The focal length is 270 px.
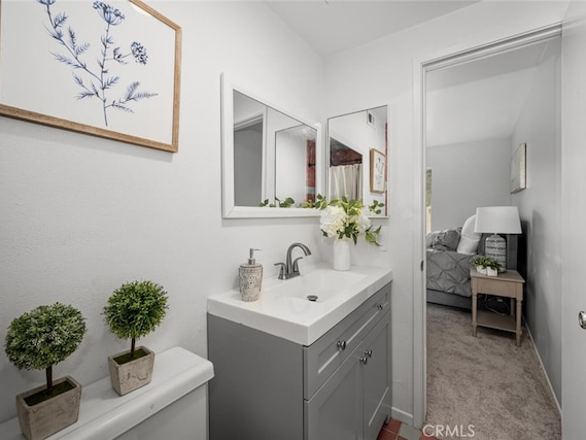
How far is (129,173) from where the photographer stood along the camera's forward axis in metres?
0.94

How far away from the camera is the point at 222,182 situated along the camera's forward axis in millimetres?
1237

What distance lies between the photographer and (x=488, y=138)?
433cm

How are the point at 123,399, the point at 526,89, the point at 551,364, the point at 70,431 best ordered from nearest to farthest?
the point at 70,431 → the point at 123,399 → the point at 551,364 → the point at 526,89

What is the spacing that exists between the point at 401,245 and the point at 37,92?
1712mm

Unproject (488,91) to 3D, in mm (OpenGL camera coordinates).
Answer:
(1930, 1266, -2586)

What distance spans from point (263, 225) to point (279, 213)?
0.42 ft

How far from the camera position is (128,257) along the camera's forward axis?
0.94 metres

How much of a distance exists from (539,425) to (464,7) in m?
2.42

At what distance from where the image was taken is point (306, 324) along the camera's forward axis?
872 millimetres

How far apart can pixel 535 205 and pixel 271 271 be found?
2.66 meters

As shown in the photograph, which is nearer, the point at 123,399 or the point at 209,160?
the point at 123,399

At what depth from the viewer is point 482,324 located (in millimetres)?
2620

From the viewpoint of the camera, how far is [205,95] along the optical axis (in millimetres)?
1181

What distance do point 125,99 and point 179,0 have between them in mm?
501

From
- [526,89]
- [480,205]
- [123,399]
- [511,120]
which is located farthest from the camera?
[480,205]

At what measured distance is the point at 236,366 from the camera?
41.8 inches

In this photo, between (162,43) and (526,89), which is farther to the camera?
(526,89)

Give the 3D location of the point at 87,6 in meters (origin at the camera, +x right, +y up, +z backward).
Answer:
(-0.61, 0.64, -0.83)

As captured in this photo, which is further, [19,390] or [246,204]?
[246,204]

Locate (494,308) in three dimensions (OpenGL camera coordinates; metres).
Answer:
(2.36, -1.03, -3.06)

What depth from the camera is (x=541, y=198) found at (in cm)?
225

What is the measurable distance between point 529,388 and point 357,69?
2.54m
